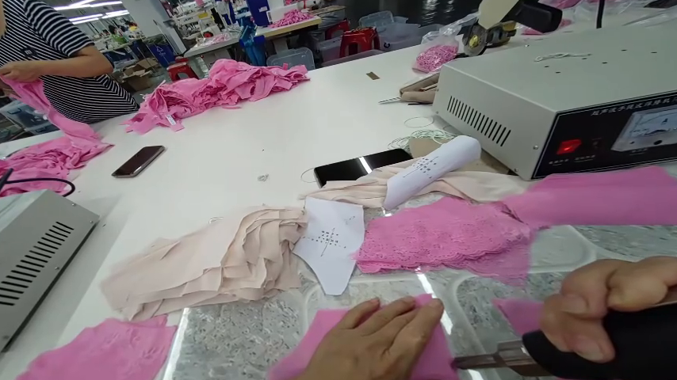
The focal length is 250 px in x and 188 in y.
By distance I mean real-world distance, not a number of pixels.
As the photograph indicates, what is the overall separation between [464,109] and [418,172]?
0.227m

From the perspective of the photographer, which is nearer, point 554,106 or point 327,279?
point 327,279

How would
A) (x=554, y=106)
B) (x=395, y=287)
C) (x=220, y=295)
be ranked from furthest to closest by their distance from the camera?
1. (x=554, y=106)
2. (x=395, y=287)
3. (x=220, y=295)

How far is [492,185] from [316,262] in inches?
11.13

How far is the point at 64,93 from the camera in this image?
88.6 cm

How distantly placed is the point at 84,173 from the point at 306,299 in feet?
2.682

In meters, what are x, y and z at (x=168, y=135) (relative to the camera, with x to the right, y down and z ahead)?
(-0.552, -0.238, 0.723)

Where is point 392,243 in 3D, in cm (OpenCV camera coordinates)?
(6.0, 8.8, 32.0)

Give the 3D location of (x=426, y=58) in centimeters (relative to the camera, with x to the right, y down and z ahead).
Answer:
(23.1, -49.2, 80.7)

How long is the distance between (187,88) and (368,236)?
89.6cm

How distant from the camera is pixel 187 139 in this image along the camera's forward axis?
2.193 feet

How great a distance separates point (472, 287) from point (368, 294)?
0.105 metres

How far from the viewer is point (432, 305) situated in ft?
0.762

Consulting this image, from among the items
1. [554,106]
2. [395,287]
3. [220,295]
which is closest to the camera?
[220,295]

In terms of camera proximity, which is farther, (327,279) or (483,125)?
(483,125)

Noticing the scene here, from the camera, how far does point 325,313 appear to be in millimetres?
259

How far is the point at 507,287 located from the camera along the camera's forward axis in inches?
11.34

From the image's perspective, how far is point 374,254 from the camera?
303mm

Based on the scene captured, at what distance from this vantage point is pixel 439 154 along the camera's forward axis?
0.383m

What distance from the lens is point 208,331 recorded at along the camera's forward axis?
24.3cm

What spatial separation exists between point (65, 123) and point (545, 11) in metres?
1.389

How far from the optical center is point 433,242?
32.0cm

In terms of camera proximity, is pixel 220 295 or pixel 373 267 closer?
pixel 220 295
